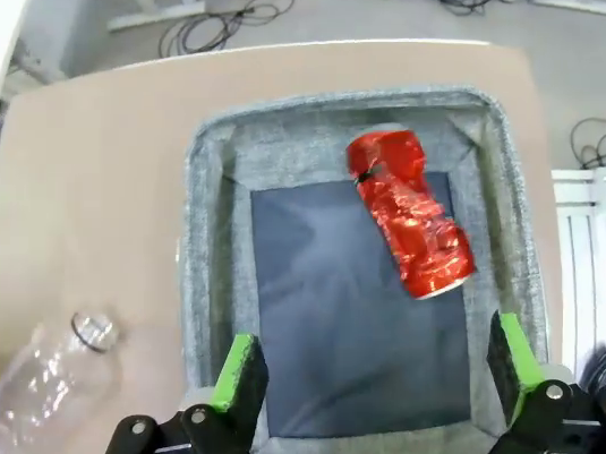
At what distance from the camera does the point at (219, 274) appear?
Approximately 12.0in.
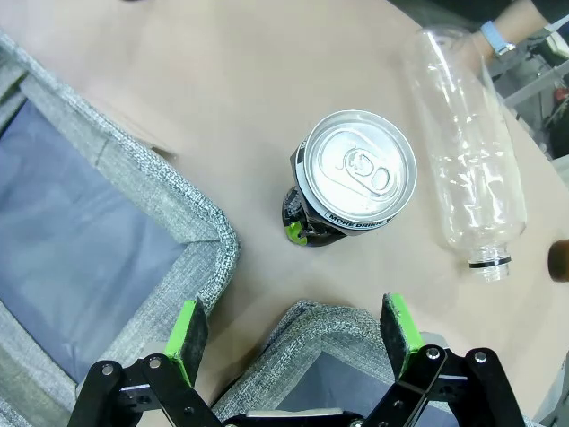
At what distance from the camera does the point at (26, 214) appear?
Approximately 8.6in.
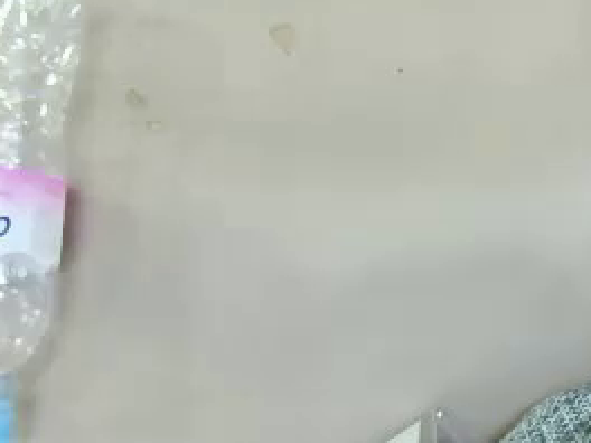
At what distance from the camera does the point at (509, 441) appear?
Approximately 8.3in.
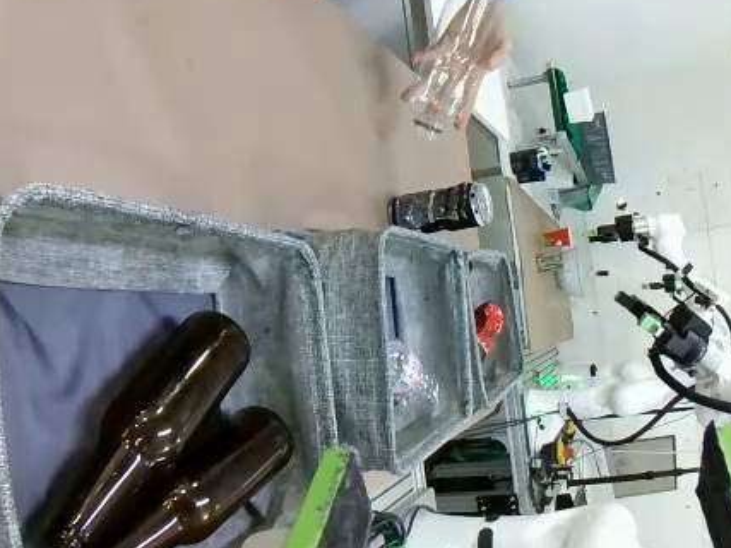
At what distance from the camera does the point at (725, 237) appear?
Approximately 115.0in.
